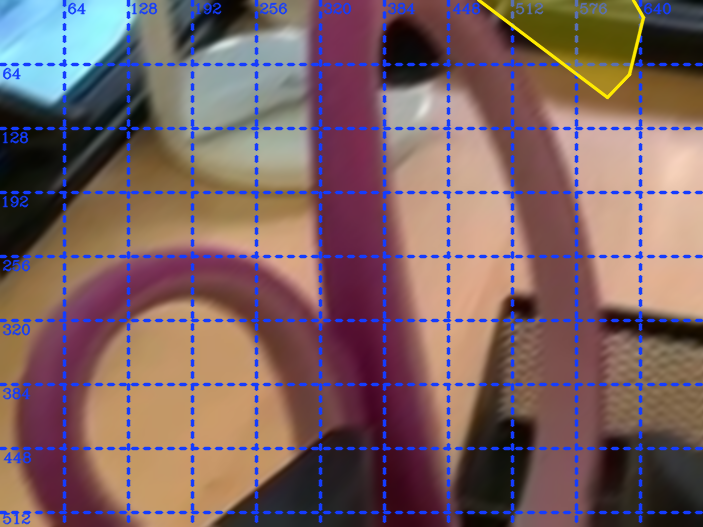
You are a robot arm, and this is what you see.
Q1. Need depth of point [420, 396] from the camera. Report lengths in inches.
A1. 4.4

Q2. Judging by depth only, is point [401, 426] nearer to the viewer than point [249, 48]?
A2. yes

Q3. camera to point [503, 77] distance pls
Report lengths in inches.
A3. 5.7

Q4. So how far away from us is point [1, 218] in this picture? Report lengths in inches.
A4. 13.6

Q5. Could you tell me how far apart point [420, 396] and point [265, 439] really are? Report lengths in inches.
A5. 7.0

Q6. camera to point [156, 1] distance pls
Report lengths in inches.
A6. 14.1

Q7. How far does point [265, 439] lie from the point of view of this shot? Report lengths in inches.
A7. 11.2

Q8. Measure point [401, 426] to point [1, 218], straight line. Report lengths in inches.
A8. 10.4

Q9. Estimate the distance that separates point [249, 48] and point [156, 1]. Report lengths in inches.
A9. 3.1

